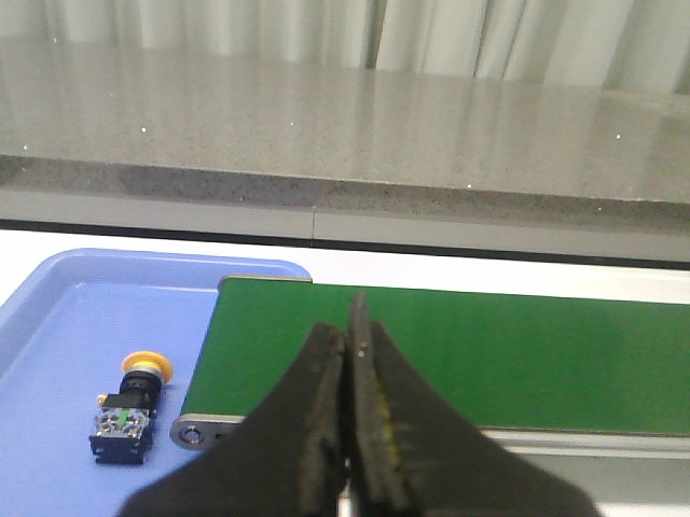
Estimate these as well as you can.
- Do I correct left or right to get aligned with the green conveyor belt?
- Hmm, right.
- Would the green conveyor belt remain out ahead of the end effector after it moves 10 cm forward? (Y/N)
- Y
